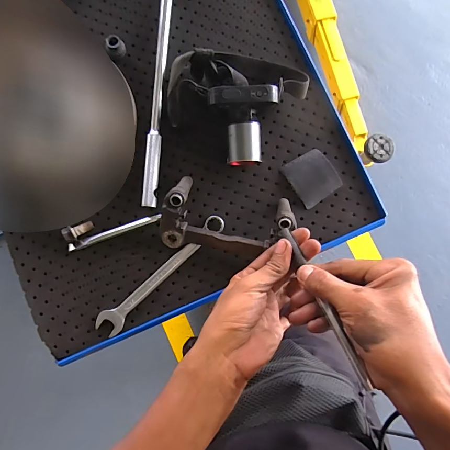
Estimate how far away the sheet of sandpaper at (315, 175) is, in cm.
43.4
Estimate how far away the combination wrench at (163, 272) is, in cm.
41.5
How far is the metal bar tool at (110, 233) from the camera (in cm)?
41.7
